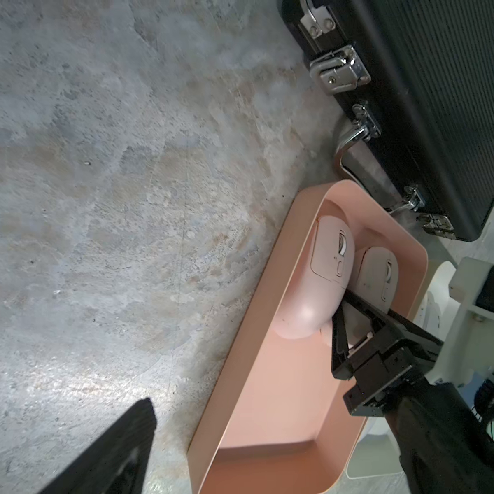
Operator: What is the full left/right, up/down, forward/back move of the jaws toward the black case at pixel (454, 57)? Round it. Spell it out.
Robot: Fourteen centimetres to the right, twelve centimetres up, nineteen centimetres forward
